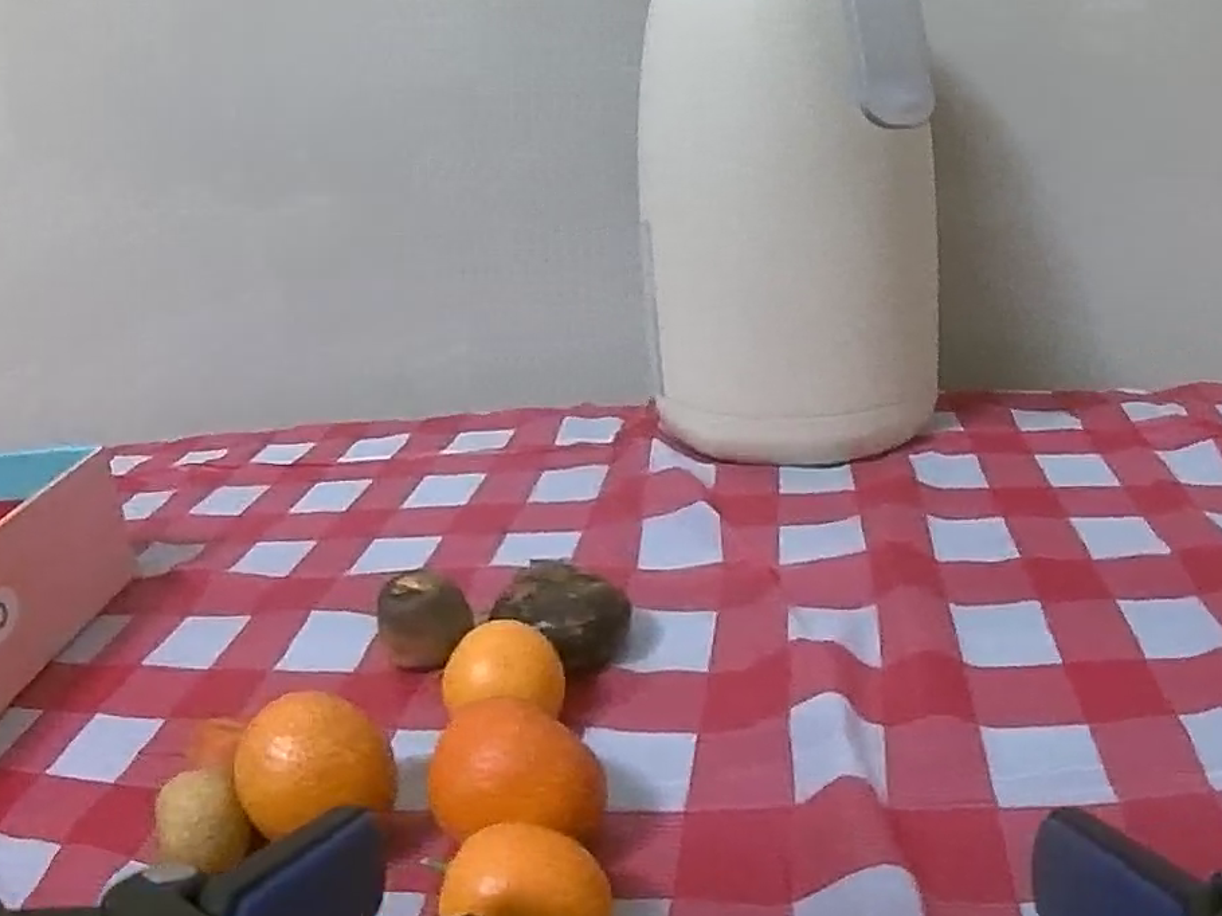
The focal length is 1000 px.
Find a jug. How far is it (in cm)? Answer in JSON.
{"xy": [786, 58], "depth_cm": 33.8}
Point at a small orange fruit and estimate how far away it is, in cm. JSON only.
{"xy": [502, 658], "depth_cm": 24.7}
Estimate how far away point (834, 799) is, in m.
0.219
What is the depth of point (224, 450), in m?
0.495
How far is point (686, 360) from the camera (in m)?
0.412
